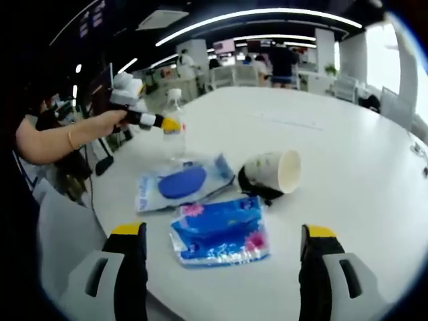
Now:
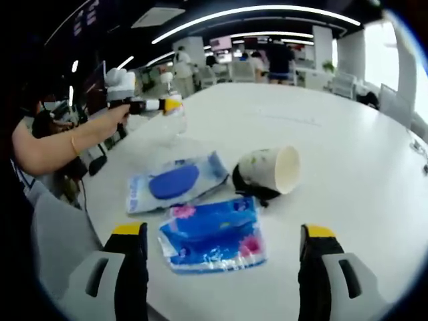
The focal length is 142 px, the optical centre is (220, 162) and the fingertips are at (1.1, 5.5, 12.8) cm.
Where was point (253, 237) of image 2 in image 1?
[258, 233]
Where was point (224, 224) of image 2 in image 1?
[231, 221]
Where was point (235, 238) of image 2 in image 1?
[241, 234]
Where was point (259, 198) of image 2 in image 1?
[264, 198]
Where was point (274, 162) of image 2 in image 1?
[277, 165]
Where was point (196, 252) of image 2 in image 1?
[205, 247]
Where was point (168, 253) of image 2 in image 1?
[178, 248]
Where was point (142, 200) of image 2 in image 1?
[152, 199]
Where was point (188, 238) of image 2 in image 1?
[198, 234]
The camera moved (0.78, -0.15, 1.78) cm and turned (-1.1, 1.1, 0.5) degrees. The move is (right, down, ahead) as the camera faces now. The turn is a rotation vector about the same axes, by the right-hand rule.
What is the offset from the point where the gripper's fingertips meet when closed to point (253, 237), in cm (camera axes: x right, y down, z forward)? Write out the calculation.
In image 1: (258, 233)
Lens distortion: too large to triangulate
Depth ≈ 15.9 cm
Right of the camera ≈ 4.2 cm
Down from the camera ≈ 9.5 cm
From the fingertips = (right, down, depth) − fingertips = (4.2, 9.5, 15.9) − (1.1, 5.5, 12.8) = (3.1, 4.0, 3.1) cm
Would closing now pinch that exact spot? no
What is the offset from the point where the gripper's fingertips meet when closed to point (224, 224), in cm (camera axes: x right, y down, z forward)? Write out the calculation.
In image 1: (231, 221)
Lens distortion: small
Corrected for the turn = (231, 221) rotated by (1.1, -1.1, -0.5) degrees = (229, 218)
Shift in y = 218 − 224 = -6 px, too small to triangulate
Depth ≈ 18.6 cm
Right of the camera ≈ 0.5 cm
Down from the camera ≈ 8.6 cm
From the fingertips = (right, down, depth) − fingertips = (0.5, 8.6, 18.6) − (1.1, 5.5, 12.8) = (-0.6, 3.1, 5.8) cm
Would closing now pinch that exact spot? no
